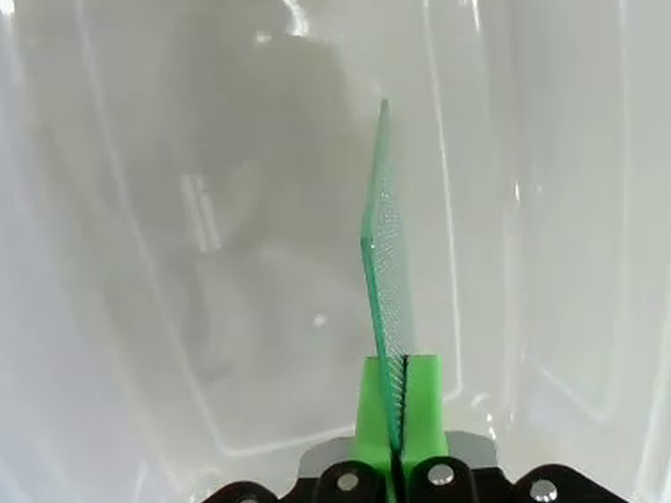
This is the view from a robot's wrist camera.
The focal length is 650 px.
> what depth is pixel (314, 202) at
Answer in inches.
Roughly 9.4 in from the viewpoint.
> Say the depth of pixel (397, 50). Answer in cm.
Depth: 22.0 cm.
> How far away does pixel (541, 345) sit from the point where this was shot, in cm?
28.7 cm from the camera.
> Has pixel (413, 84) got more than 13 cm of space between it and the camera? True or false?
true
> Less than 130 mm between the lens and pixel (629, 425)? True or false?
false
